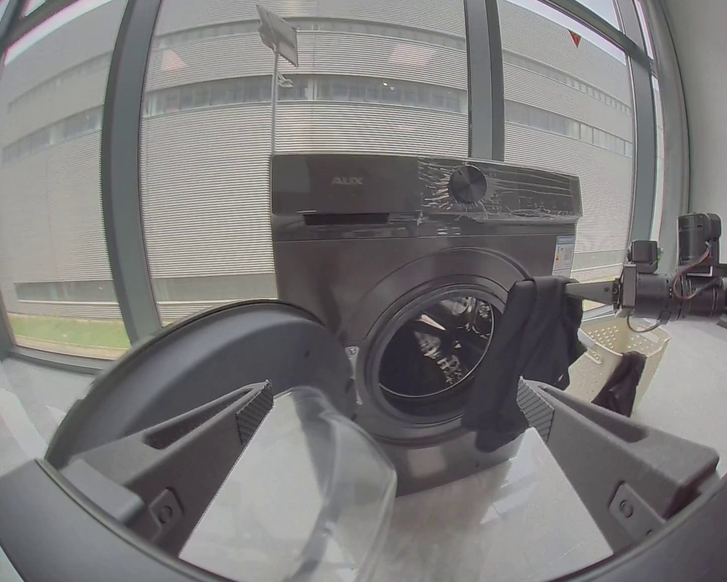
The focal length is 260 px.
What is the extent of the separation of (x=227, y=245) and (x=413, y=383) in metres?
0.815

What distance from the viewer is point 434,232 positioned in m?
0.376

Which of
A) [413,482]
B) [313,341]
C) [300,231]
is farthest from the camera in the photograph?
[413,482]

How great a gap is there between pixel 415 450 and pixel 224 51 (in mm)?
1476

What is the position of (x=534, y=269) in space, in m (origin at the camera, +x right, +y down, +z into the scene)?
(0.327, -0.033, 0.437)

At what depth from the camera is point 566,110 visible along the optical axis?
0.912 meters

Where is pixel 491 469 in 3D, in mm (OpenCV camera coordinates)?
(371, 560, 664)

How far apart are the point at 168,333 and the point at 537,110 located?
59.45 inches

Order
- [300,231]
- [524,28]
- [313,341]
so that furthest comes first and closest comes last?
[524,28]
[300,231]
[313,341]

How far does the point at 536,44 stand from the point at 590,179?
0.824m

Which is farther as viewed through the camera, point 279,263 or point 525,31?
point 525,31

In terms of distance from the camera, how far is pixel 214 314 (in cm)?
18.6

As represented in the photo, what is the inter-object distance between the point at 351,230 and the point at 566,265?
17.99 inches

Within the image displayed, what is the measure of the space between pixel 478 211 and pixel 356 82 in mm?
853

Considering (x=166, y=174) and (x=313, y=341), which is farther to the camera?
(x=166, y=174)

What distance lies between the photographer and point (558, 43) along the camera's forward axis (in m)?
0.780

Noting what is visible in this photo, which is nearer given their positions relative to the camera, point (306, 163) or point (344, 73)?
point (306, 163)

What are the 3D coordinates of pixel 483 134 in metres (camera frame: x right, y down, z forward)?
(0.476, -0.620, 0.852)

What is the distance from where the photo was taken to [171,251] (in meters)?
0.912

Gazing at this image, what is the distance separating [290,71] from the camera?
0.774 m

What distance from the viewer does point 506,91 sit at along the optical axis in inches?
33.16

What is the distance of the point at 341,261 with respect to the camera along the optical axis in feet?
1.224

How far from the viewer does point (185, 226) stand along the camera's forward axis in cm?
88.9
